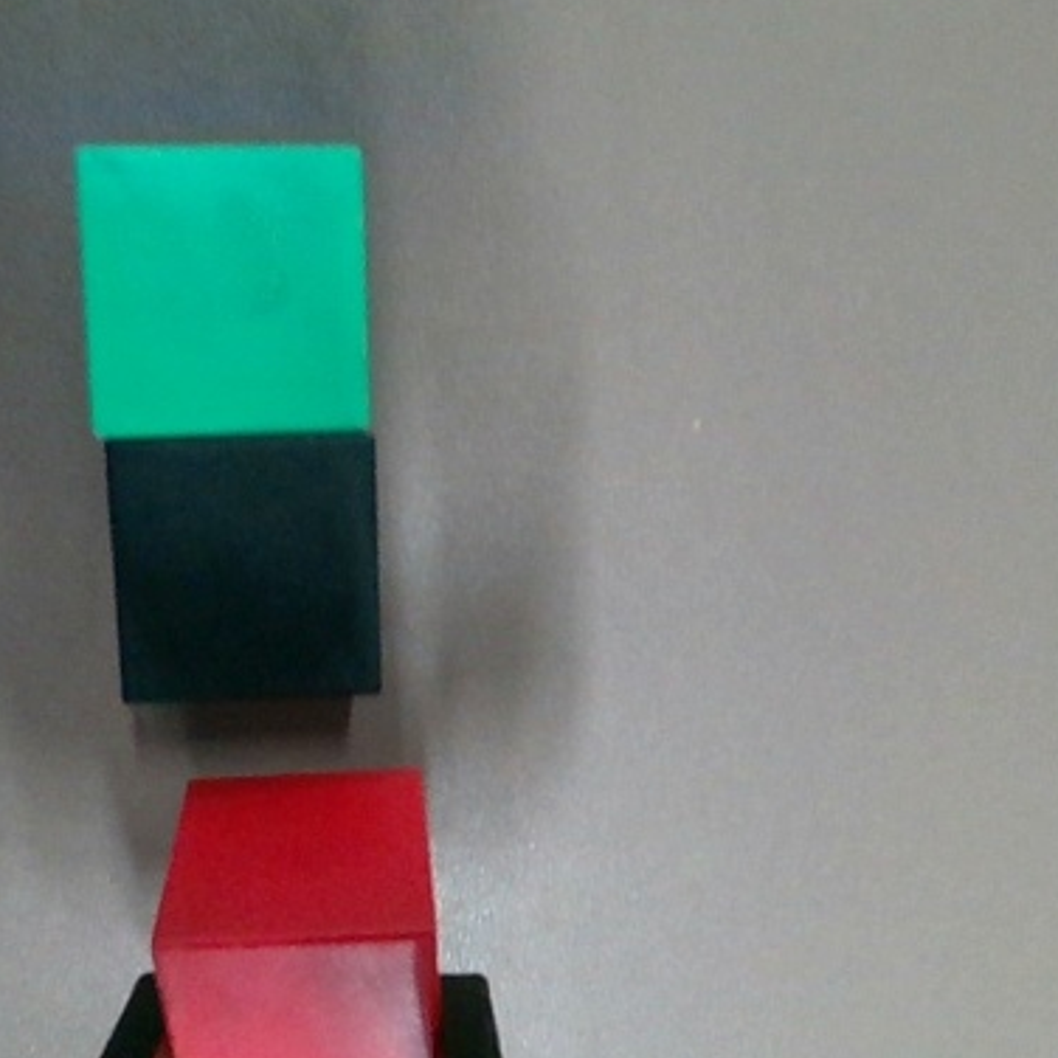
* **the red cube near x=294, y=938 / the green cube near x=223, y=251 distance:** 3.2 inches
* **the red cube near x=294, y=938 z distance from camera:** 5.0 inches
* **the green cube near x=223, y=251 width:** 1.3 inches
